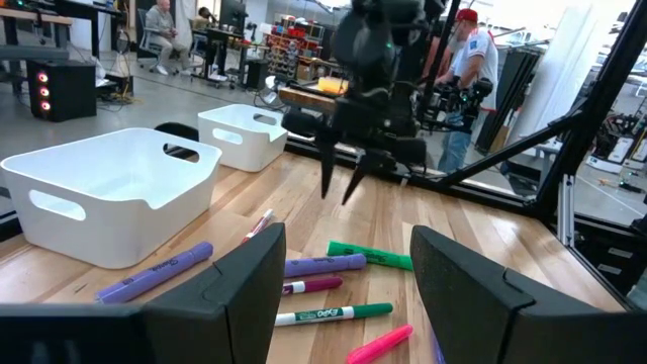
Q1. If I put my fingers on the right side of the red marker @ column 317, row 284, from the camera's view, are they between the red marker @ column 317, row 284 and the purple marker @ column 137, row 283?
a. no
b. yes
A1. a

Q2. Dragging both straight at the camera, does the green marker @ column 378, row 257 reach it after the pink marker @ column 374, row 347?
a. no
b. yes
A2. b

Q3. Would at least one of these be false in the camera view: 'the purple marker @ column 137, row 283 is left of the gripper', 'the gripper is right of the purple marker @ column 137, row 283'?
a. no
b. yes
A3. a

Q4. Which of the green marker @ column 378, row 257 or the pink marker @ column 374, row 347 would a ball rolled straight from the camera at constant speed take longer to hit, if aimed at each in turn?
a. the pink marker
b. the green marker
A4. b

